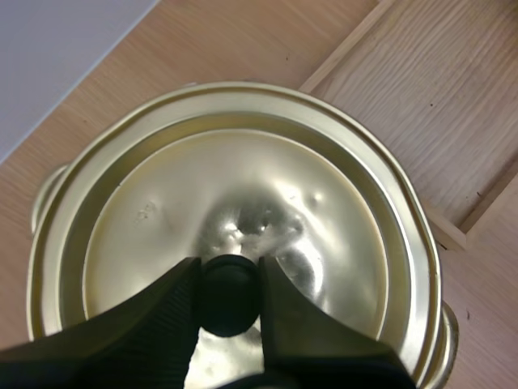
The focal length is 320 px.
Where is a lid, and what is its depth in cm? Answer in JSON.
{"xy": [252, 170], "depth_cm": 14.6}
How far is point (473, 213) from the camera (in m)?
0.224
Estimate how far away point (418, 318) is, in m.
0.132
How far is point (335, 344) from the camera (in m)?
0.063
